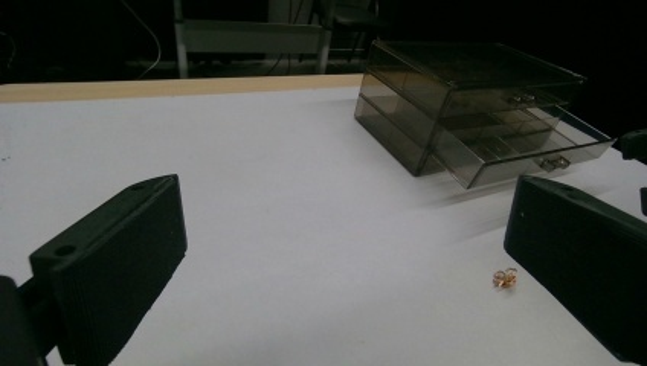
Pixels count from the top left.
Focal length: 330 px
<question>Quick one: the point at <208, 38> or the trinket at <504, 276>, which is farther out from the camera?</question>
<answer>point at <208, 38></answer>
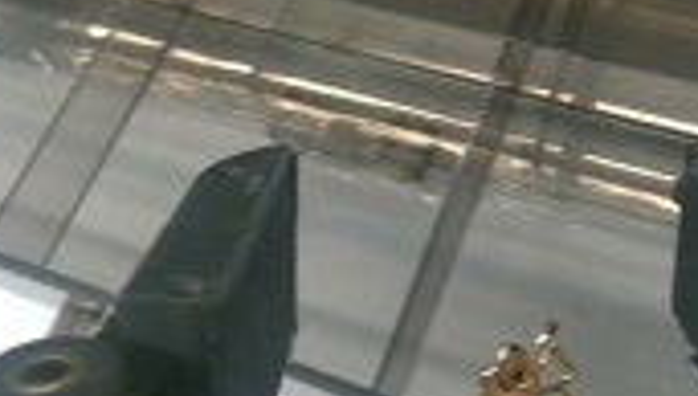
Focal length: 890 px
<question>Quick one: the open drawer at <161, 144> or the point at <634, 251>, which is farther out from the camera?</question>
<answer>open drawer at <161, 144></answer>
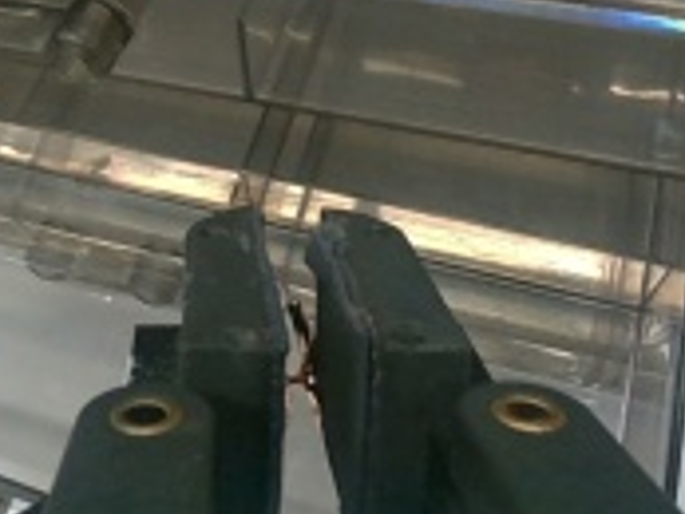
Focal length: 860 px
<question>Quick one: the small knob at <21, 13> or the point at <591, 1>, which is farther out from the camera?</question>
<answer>small knob at <21, 13></answer>
